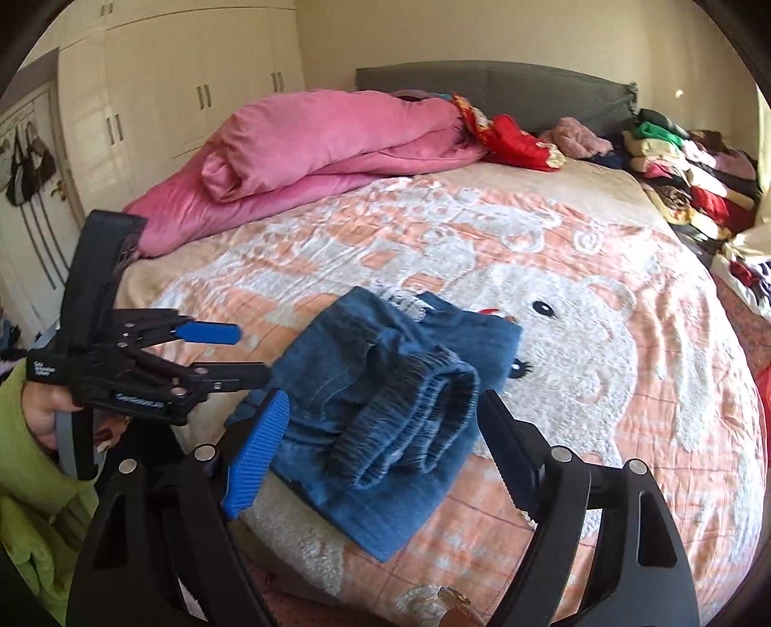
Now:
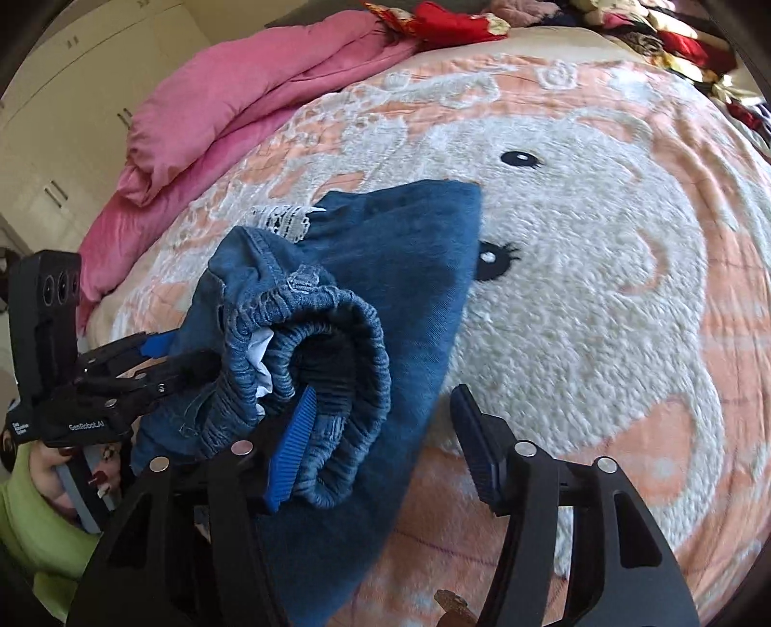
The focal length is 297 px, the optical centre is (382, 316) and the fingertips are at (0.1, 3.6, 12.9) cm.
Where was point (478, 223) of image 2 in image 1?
[517, 349]
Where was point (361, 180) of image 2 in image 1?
[441, 287]
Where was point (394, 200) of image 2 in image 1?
[480, 322]
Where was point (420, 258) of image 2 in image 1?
[489, 359]
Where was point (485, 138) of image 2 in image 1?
[527, 286]
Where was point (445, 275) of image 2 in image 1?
[498, 371]
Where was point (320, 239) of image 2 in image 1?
[428, 326]
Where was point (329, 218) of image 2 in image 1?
[436, 315]
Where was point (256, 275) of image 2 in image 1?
[404, 337]
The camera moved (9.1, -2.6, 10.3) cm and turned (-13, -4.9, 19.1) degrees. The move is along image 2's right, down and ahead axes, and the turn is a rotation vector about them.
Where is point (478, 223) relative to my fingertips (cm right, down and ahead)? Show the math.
Match in image 1: (517, 349)
Lens distortion: too large to triangulate
Depth ≈ 13.1 cm
Right of the camera ≈ 4.5 cm
Down from the camera ≈ -4.4 cm
From the fingertips = (right, down, depth) - fingertips = (4.5, -4.4, 13.1) - (0.1, 3.6, 12.9) = (4.4, -8.0, 0.2) cm
Between the fingers? no
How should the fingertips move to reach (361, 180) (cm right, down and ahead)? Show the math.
Match in image 1: (441, 287)
Lens distortion: small
Without the rotation = (441, 287) rotated by (13, 4.9, -19.1) degrees = (446, 192)
Parallax in x = 446 - 361 = 85 px
Pixels from centre = 446 - 382 = 64 px
Depth = (focal length × move right - pixels from centre × move ahead) / parallax = (297 × 9.1 - 64 × 10.3) / 85 = (2702.7 - 659.2) / 85 = 2043.5 / 85 = 24.0 cm
Right of the camera ≈ -1.8 cm
Down from the camera ≈ -11.9 cm
From the fingertips = (right, down, depth) - fingertips = (-1.8, -11.9, 24.0) - (0.1, 3.6, 12.9) = (-1.9, -15.5, 11.1) cm
Between the fingers? no
